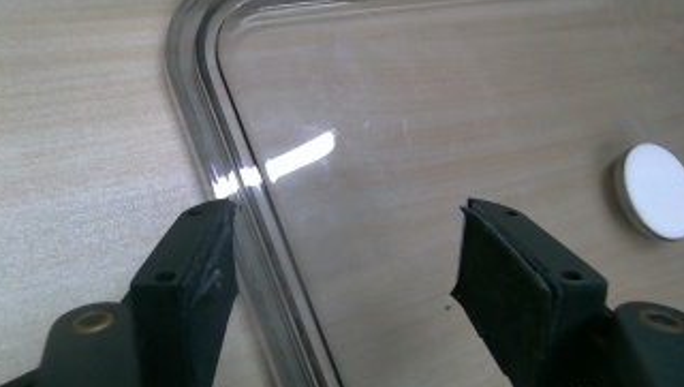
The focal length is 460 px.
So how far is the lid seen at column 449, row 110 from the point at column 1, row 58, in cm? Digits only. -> 12
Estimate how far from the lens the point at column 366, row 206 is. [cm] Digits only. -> 12
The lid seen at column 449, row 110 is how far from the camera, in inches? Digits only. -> 6
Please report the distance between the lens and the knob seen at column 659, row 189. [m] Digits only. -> 0.18
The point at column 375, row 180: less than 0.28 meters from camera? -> Yes.
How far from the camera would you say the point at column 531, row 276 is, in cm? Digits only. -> 7
